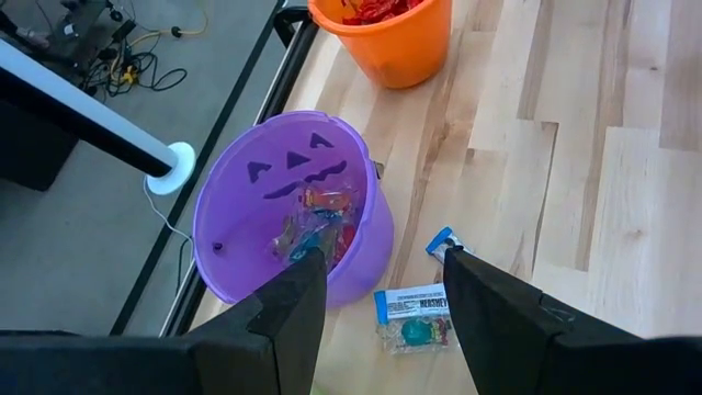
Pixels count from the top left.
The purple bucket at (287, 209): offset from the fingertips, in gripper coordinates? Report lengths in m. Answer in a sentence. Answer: Measured from the fingertips in the end effector's frame, the purple bucket at (287, 209) lies 0.090 meters left, 0.099 meters down and 0.300 meters forward.
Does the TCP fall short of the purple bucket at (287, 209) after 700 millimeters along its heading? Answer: Nope
